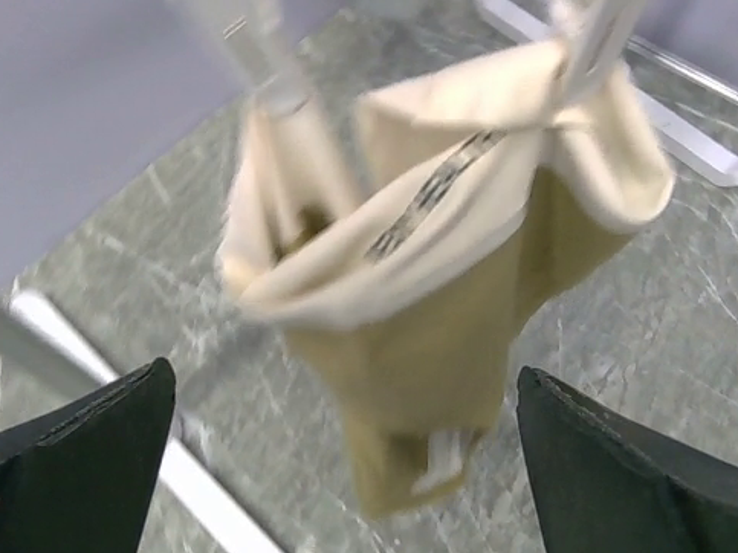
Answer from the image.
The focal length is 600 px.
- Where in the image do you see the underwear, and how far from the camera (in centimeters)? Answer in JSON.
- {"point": [445, 303], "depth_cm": 21}
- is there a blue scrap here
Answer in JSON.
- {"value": false}
